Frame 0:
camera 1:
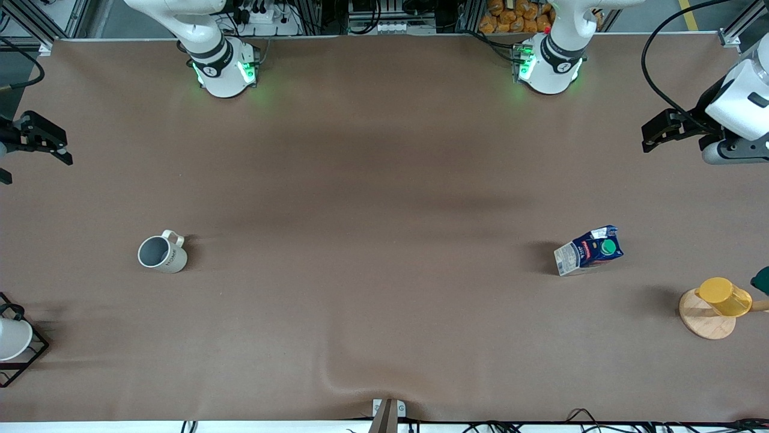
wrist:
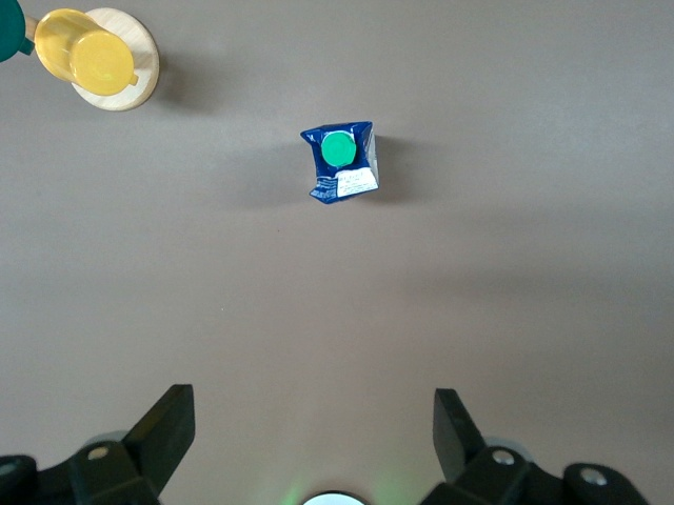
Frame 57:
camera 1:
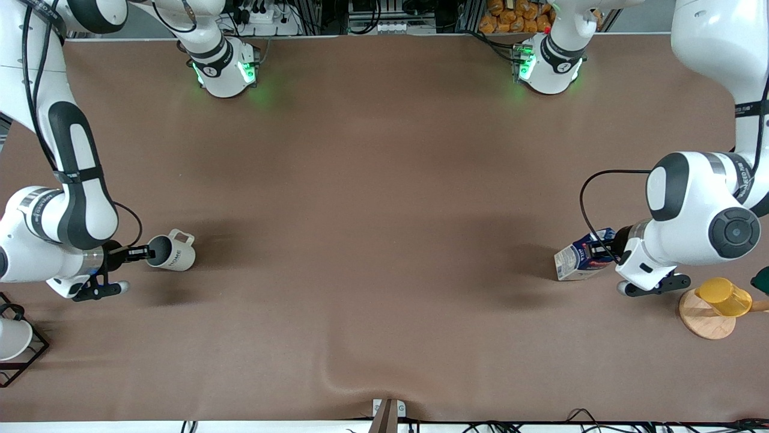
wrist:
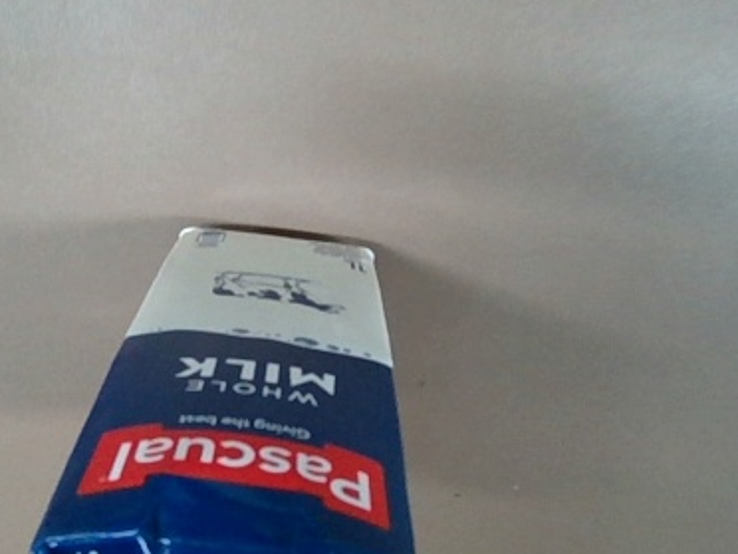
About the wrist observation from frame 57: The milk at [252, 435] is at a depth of 15 centimeters.
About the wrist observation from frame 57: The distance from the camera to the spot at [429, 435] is 35 centimeters.
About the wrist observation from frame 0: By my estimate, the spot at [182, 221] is 61 centimeters from the camera.
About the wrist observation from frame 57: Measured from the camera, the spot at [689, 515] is 36 centimeters away.
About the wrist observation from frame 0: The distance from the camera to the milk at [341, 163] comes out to 38 centimeters.
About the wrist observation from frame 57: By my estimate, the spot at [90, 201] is 31 centimeters from the camera.
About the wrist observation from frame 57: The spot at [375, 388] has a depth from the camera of 18 centimeters.
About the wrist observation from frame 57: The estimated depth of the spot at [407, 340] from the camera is 33 centimeters.
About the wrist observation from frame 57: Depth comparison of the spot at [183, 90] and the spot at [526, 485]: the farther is the spot at [526, 485].
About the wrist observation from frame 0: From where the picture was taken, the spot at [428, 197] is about 58 centimeters away.
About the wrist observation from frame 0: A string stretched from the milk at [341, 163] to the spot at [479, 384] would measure 44 centimeters.
